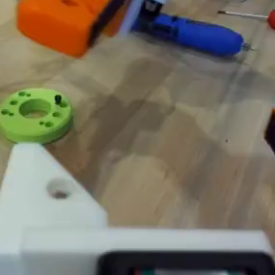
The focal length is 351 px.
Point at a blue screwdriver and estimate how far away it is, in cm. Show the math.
Pixel: (200, 35)
Edges: (150, 22), (243, 47)
Size in the image = sqrt((243 - 150)^2 + (47 - 22)^2) = 96 px
Actual size ≈ 15.8 cm
Distance = focal length * actual size / size in the image = 351 * 15.8 / 96 = 57.8 cm
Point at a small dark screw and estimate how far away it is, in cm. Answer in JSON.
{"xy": [58, 100], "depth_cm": 42.4}
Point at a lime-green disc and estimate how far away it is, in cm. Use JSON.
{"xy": [33, 114], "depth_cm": 44.0}
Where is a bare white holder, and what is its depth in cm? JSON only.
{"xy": [45, 208], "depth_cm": 12.6}
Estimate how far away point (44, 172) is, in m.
0.141
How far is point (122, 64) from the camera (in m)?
0.549
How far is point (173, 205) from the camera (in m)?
0.344
